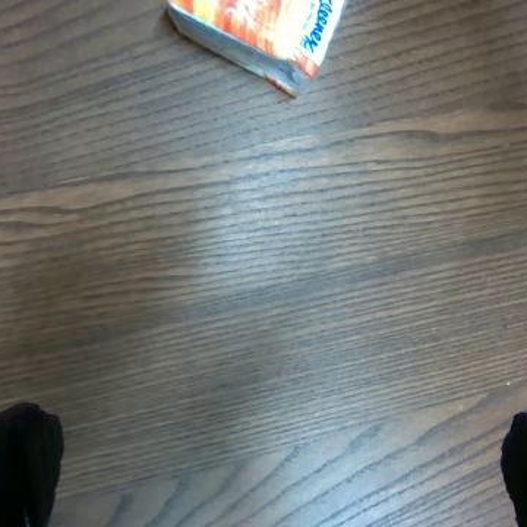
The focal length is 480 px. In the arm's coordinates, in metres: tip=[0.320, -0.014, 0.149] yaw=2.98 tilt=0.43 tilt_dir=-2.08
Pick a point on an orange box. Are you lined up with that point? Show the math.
Orange box: at (270, 34)
Going straight down, the gripper lands at: (228, 314)
Error right in the image ≈ 0.016 m
Error up in the image ≈ 0.132 m
Image right, in the arm's axes = (cos(yaw), sin(yaw)) = (cos(2.98), sin(2.98)) = (-0.987, 0.161)
Image up, in the arm's axes = (-sin(yaw), cos(yaw)) = (-0.161, -0.987)
Move = error right × image right + error up × image up = 0.016 × (-0.987, 0.161) + 0.132 × (-0.161, -0.987) = (-0.037, -0.128) m
New position = tip + move = (0.320, -0.014) + (-0.037, -0.128) = (0.283, -0.142) m
Length of the move = √((-0.037)² + (-0.128)²) = 0.133 m
Lined up (within 0.02 m)? 0.133 ≥ 0.02, so no
